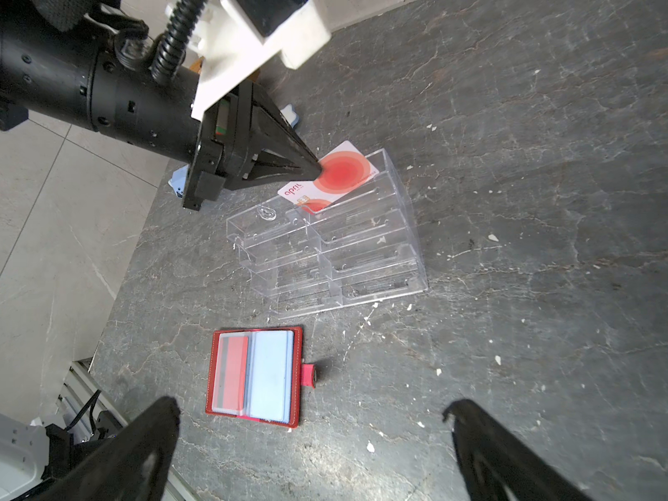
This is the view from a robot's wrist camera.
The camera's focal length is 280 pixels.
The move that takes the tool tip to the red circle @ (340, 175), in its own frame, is 25 mm to the right, 29 mm up and 197 mm forward.
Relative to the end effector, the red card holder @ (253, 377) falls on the left.
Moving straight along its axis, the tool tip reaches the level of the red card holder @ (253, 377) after 193 mm.
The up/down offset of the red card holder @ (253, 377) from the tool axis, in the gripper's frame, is 211 mm down.
